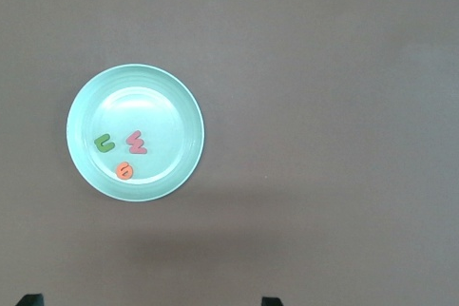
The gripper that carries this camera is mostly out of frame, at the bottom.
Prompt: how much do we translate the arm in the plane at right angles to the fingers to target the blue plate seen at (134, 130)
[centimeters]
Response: 5.4 centimetres to the left; 7.4 centimetres up.

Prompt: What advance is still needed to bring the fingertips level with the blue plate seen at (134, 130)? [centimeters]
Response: 39.9 centimetres.

